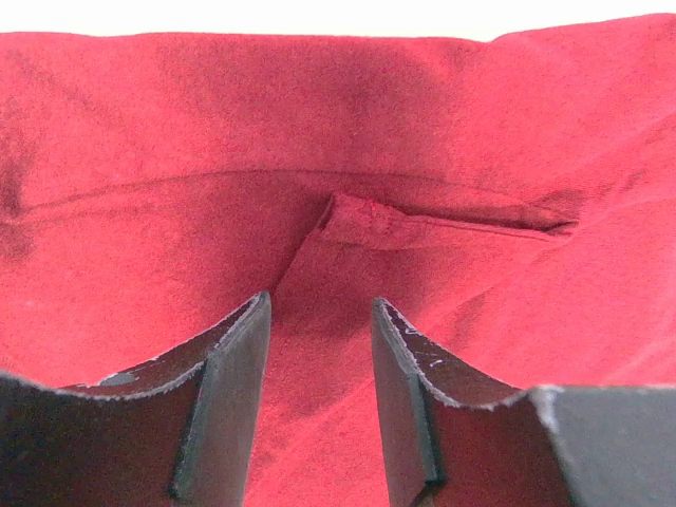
what depth is point (527, 446) at
Approximately 1.4 inches
Which one's nearer, point (57, 37) or point (360, 326)?
Point (57, 37)
Please tell me whether point (412, 459) or point (275, 195) is farther from the camera.
Point (275, 195)
What depth would a depth sensor at the camera report for point (34, 209)?
Approximately 4.8 inches
